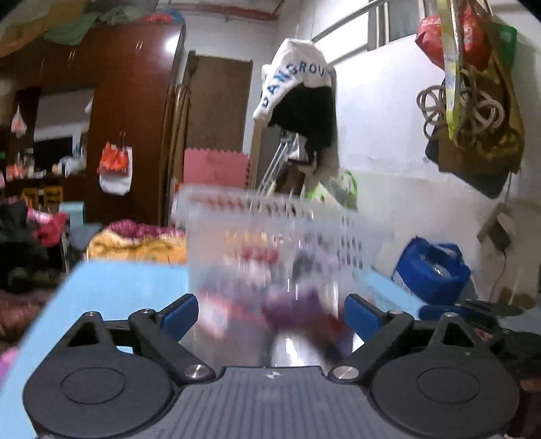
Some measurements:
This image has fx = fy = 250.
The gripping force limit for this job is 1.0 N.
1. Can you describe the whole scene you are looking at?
I see a light blue tabletop with a pale, box-like container on it, holding or fronted by blurry colorful items. My two black gripper fingers reach in from the bottom of the view. Behind the table, bags and cloth-like items hang on white walls lined with dark hooks, and there is a brown door-like panel.
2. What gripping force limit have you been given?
1.0 N
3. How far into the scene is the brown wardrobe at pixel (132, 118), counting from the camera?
~1.89 m
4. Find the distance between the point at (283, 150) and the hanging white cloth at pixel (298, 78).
~0.73 m
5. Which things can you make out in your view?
I can see black gripper fingers, a light blue table, a pale box-like container, hanging bags, dark wall hooks and a brown door-like panel.
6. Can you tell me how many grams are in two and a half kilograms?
2,500 grams
